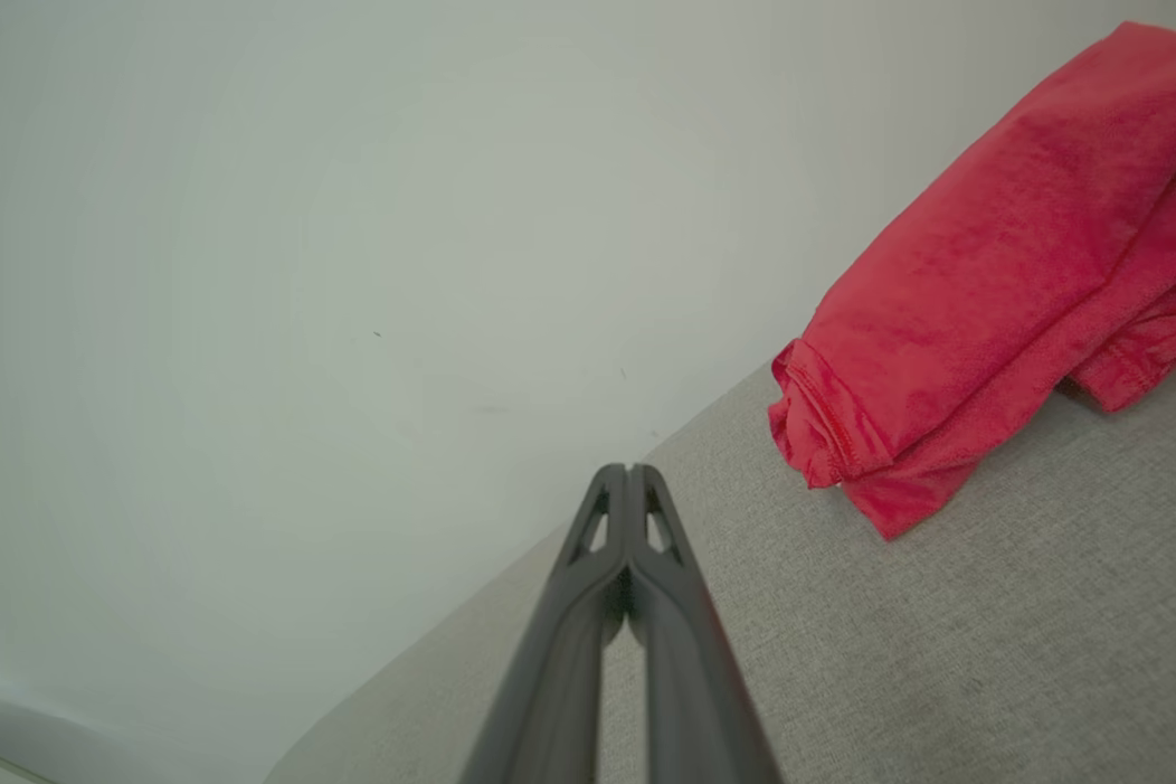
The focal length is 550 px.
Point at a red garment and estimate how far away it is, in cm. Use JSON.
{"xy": [1126, 233], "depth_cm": 18.1}
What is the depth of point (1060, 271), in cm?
19.8
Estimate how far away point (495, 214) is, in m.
0.612
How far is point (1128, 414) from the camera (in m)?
0.196
